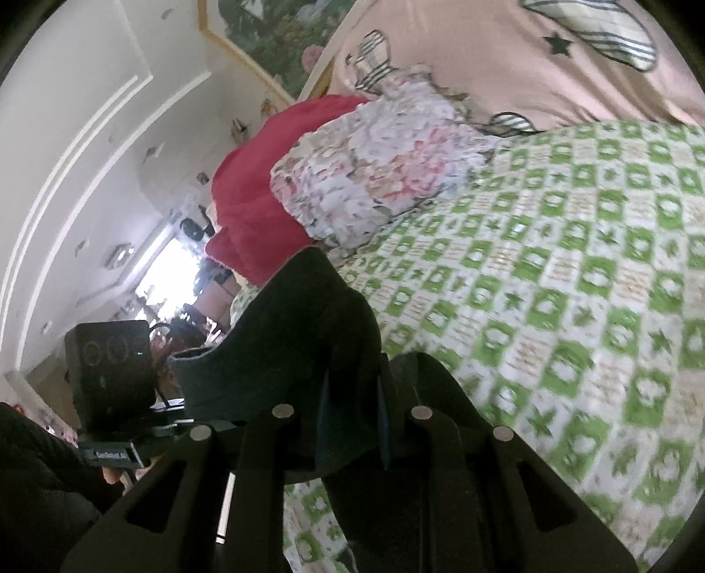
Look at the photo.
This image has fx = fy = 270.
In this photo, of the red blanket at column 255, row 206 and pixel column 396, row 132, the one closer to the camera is pixel column 396, row 132.
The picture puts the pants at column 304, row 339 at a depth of 12 centimeters.
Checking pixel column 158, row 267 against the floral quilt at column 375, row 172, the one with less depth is the floral quilt at column 375, row 172.
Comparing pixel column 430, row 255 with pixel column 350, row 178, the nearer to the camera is pixel column 430, row 255.
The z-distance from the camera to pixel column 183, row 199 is 254 centimeters.
